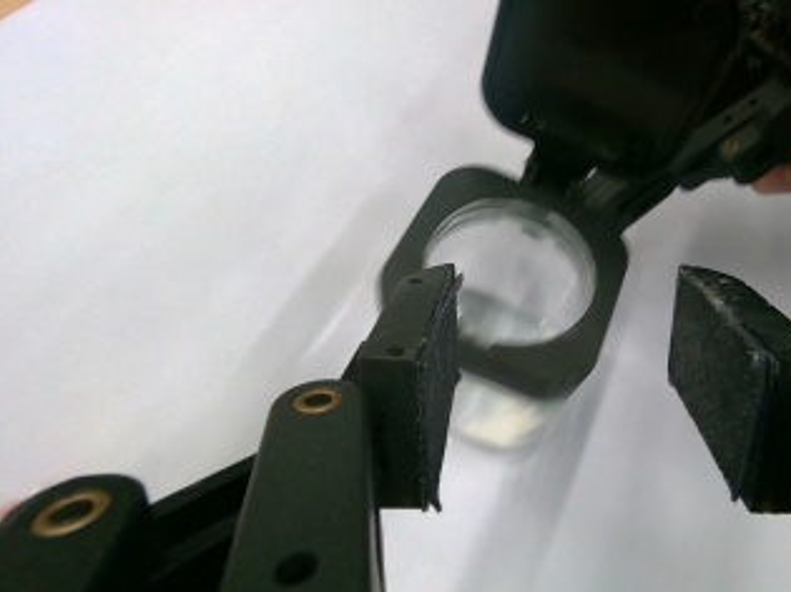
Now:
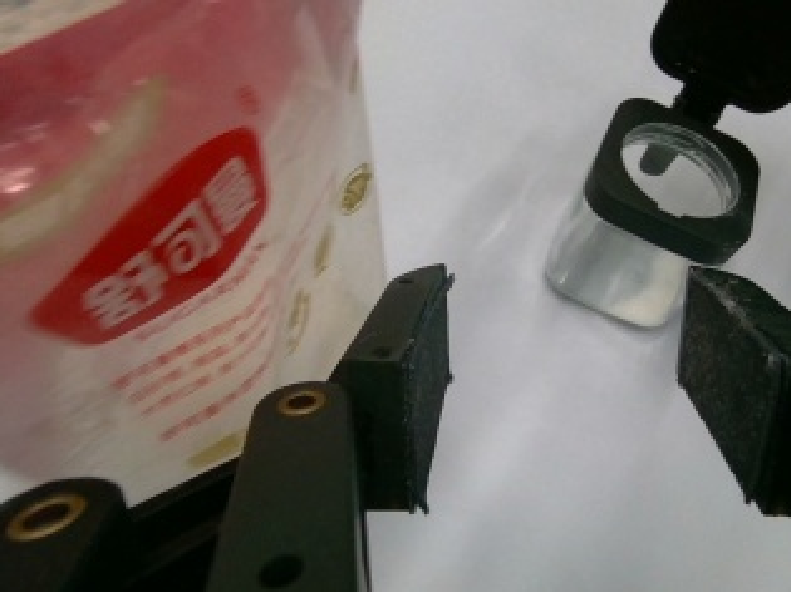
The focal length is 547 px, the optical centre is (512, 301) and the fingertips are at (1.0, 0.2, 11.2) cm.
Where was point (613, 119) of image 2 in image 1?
[431, 196]
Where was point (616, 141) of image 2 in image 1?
[430, 227]
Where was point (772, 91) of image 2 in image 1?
[641, 149]
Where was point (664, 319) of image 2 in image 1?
[527, 439]
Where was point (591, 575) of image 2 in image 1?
out of view
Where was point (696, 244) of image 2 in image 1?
[525, 383]
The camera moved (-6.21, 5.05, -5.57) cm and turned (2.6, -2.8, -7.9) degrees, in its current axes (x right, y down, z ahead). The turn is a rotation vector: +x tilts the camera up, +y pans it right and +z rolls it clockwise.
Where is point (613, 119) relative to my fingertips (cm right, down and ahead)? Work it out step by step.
In image 1: (431, 196)
Lens distortion: small
With the camera's turn undone = (431, 196) rotated by (-2.6, 2.8, 7.9) degrees = (472, 214)
Disparity in x = 472 - 613 = -141 px
Pixels from centre = 472 - 512 = -40 px
Depth = (focal length * move right - pixels from centre * move ahead) / disparity = (547 * (-6.21) - (-40) * (-5.57)) / (-141) = (-3396.87 - 222.8) / (-141) = -3619.67 / (-141) = 25.7 cm
Right of the camera = (x - centre x) * depth / focal length = (613 - 512) * 25.7 / 547 = 4.7 cm
Down from the camera = (y - centre y) * depth / focal length = (119 - 301) * 25.7 / 547 = -8.6 cm
Offset = (right, down, depth) - fingertips = (4.7, -8.6, 25.7) - (1.0, 0.2, 11.2) = (3.7, -8.8, 14.5) cm
Between the fingers? no
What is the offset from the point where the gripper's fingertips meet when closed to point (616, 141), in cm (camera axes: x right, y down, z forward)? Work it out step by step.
In image 1: (430, 227)
Lens distortion: small
With the camera's turn undone = (430, 227) rotated by (-2.6, 2.8, 7.9) degrees = (467, 244)
Disparity in x = 467 - 616 = -149 px
Pixels from centre = 467 - 512 = -45 px
Depth = (focal length * move right - pixels from centre * move ahead) / disparity = (547 * (-6.21) - (-45) * (-5.57)) / (-149) = (-3396.87 - 250.65) / (-149) = -3647.52 / (-149) = 24.5 cm
Right of the camera = (x - centre x) * depth / focal length = (616 - 512) * 24.5 / 547 = 4.7 cm
Down from the camera = (y - centre y) * depth / focal length = (141 - 301) * 24.5 / 547 = -7.2 cm
Offset = (right, down, depth) - fingertips = (4.7, -7.2, 24.5) - (1.0, 0.2, 11.2) = (3.7, -7.4, 13.3) cm
Between the fingers? no
